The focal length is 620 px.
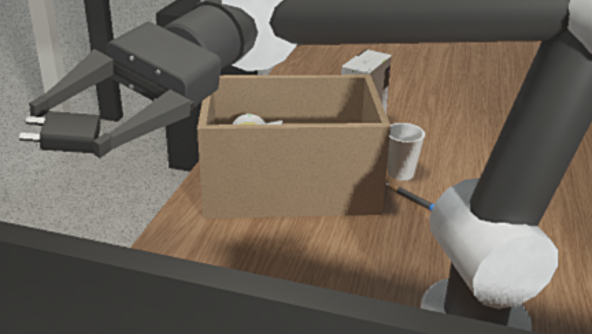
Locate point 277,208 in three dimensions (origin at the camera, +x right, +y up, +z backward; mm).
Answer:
(-31, -68, -1038)

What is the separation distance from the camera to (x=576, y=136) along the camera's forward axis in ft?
2.145

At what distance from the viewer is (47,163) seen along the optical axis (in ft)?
8.059

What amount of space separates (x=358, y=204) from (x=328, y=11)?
435 millimetres

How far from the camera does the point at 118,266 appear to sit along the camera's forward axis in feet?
1.433

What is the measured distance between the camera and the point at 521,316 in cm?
82.0

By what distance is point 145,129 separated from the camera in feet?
1.896

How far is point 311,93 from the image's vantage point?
1136mm

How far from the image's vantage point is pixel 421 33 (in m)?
0.665

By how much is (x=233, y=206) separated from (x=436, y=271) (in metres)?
0.337

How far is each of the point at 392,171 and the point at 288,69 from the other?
538 millimetres

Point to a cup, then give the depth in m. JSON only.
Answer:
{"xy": [404, 151], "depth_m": 1.104}

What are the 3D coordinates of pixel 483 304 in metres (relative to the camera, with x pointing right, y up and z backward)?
(0.225, -0.164, -0.765)

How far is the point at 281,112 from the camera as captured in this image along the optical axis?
1154 millimetres

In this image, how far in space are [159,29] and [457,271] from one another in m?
0.455

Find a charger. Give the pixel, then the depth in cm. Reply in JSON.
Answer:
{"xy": [65, 132], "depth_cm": 54.0}
